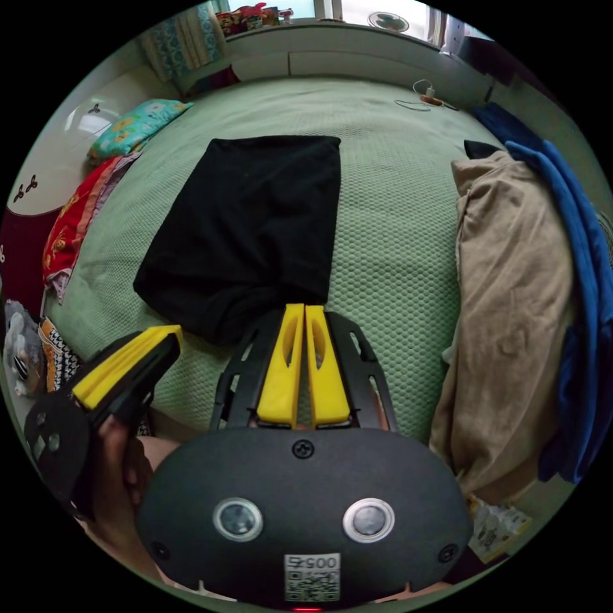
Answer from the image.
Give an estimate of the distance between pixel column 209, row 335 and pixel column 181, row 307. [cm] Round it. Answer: about 6 centimetres
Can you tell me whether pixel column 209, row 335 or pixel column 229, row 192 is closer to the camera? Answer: pixel column 209, row 335
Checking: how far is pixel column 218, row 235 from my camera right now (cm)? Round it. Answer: about 19 centimetres
